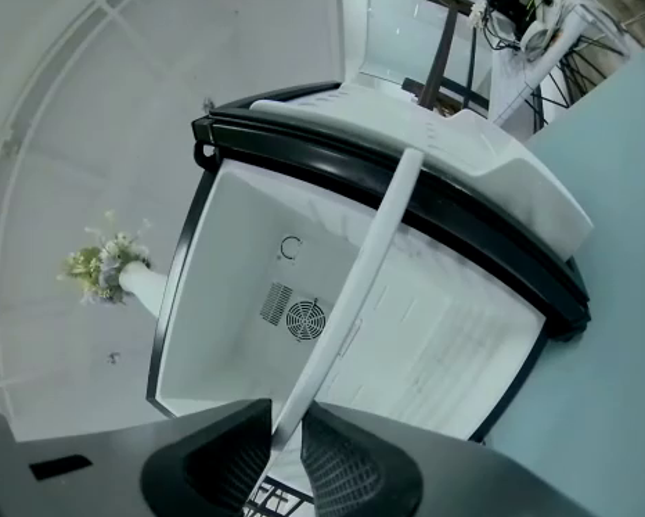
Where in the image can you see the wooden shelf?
Wooden shelf not visible
